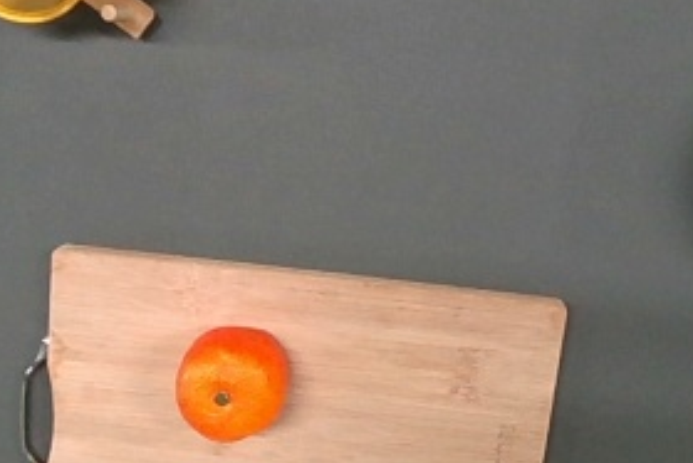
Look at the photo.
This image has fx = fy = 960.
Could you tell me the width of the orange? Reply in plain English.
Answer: I'd say 6.9 cm.
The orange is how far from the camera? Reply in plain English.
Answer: Approximately 57.0 cm.
